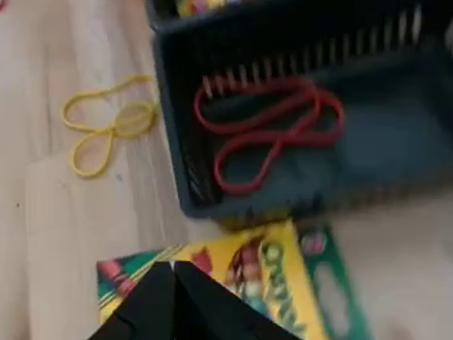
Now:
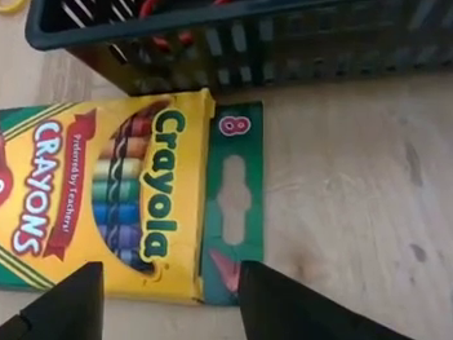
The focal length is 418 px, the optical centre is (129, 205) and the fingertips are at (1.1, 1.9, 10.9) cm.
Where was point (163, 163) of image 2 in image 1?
[278, 282]
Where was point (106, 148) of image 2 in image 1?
[227, 276]
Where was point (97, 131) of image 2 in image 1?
[214, 264]
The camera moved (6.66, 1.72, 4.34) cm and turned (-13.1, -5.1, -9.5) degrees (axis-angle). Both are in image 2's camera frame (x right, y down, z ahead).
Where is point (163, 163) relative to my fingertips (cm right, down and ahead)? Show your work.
Same point in image 1: (278, 282)
Lens distortion: small
With the camera's turn undone = (278, 282) rotated by (13.1, 5.1, 9.5) degrees = (310, 214)
Disparity in x = 310 - 163 = 147 px
Pixels from centre = 310 - 129 = 181 px
Depth = (focal length · move right - pixels from centre · move ahead) / disparity = (418 · 6.66 - 181 · 4.34) / 147 = (2783.88 - 785.54) / 147 = 1998.34 / 147 = 13.6 cm
Right of the camera = (x - centre x) · depth / focal length = (163 - 129) · 13.6 / 418 = 1.1 cm
Down from the camera = (y - centre y) · depth / focal length = (163 - 205) · 13.6 / 418 = -1.4 cm
Offset = (right, down, depth) - fingertips = (1.1, -1.4, 13.6) - (1.1, 1.9, 10.9) = (0.0, -3.3, 2.7) cm
Between the fingers? no
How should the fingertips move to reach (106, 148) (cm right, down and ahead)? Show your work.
Same point in image 1: (227, 276)
Lens distortion: small
With the camera's turn undone = (227, 276) rotated by (13.1, 5.1, 9.5) degrees = (260, 199)
Disparity in x = 260 - 106 = 154 px
Pixels from centre = 260 - 129 = 131 px
Depth = (focal length · move right - pixels from centre · move ahead) / disparity = (418 · 6.66 - 131 · 4.34) / 154 = (2783.88 - 568.54) / 154 = 2215.34 / 154 = 14.4 cm
Right of the camera = (x - centre x) · depth / focal length = (106 - 129) · 14.4 / 418 = -0.8 cm
Down from the camera = (y - centre y) · depth / focal length = (148 - 205) · 14.4 / 418 = -2.0 cm
Offset = (right, down, depth) - fingertips = (-0.8, -2.0, 14.4) - (1.1, 1.9, 10.9) = (-1.9, -3.9, 3.5) cm
Between the fingers? no
